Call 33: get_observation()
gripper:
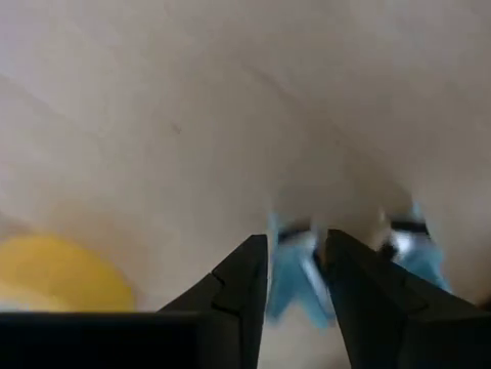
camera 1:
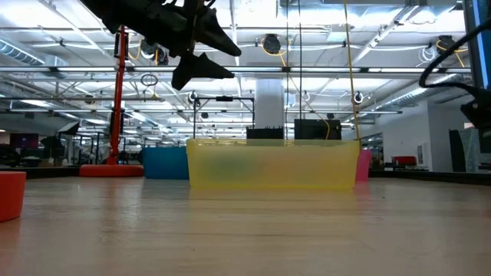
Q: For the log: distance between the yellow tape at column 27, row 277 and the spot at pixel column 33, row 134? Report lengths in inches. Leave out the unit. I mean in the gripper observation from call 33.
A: 1.8
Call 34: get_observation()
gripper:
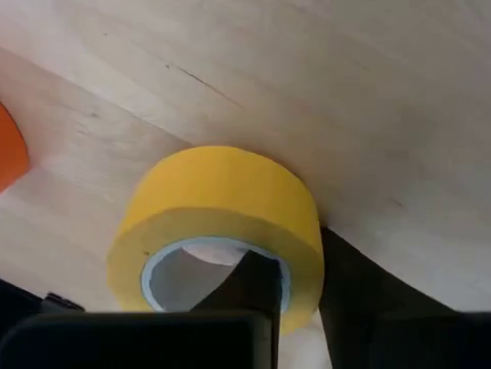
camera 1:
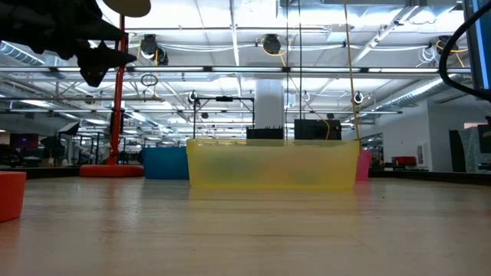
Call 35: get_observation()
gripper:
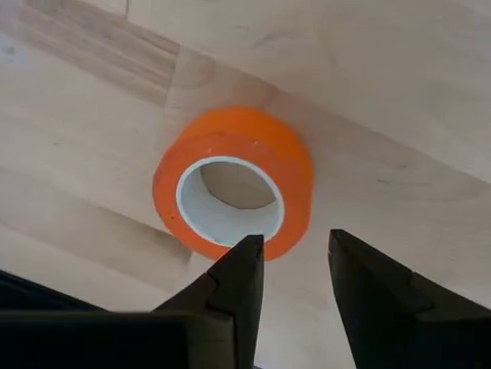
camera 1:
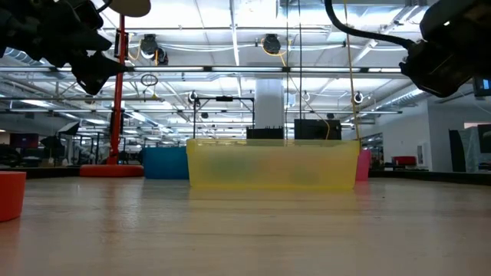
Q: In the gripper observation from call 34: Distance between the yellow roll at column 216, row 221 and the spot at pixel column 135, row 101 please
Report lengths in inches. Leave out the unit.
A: 1.3
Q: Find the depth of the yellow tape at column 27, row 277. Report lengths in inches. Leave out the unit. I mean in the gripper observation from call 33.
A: 4.4
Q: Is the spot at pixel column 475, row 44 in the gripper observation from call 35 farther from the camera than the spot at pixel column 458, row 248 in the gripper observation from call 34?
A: Yes
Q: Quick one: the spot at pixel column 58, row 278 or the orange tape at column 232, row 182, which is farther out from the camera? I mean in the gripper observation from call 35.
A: spot at pixel column 58, row 278
